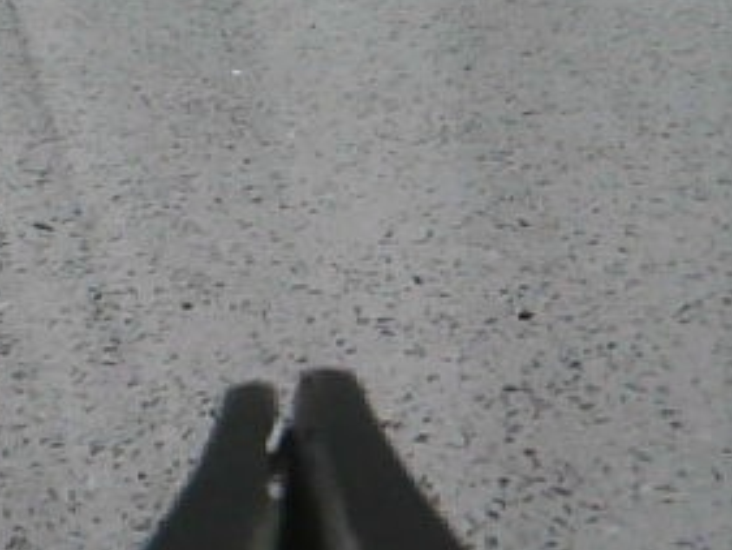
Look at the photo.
1. Camera distance of the spot at 485,48?
A. 24.2 centimeters B. 39.6 centimeters C. 14.7 centimeters
B
2. Depth of the spot at 522,9 from the viewer?
A. 22.5 centimeters B. 42.1 centimeters C. 78.7 centimeters D. 12.0 centimeters
B
3. What is the depth value of the spot at 631,220?
A. 30.5 centimeters B. 79.8 centimeters C. 49.3 centimeters
A
4. distance from the spot at 115,483 to the spot at 631,220?
A. 9.3 centimeters B. 4.4 centimeters C. 6.4 centimeters D. 13.6 centimeters
D
5. What's the distance from my viewpoint to the spot at 324,110?
A. 36.8 centimeters B. 19.0 centimeters
A
6. How far back from the lens is the spot at 222,215?
A. 59.3 centimeters B. 9.5 centimeters C. 32.2 centimeters D. 17.4 centimeters
C
7. How far away does the spot at 115,483 sit from the point where this was shot?
A. 111.9 centimeters B. 52.0 centimeters C. 24.2 centimeters
C
8. How far is the spot at 720,514 from me, looking through this camera?
A. 22.6 centimeters B. 13.2 centimeters
A
